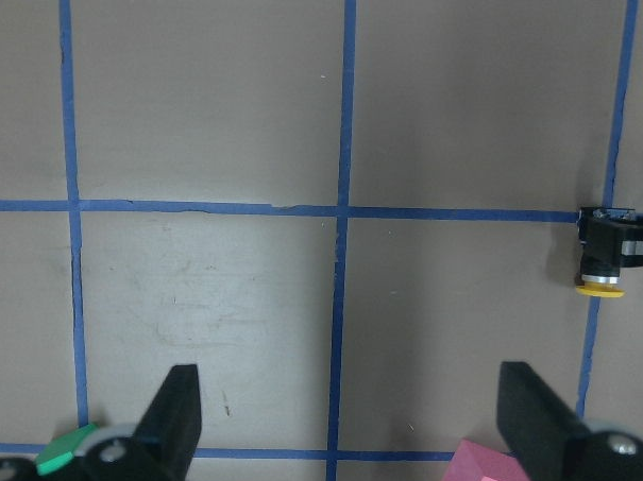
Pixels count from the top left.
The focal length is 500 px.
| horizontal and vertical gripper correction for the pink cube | right 0.132 m, down 0.207 m |
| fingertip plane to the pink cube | 0.233 m |
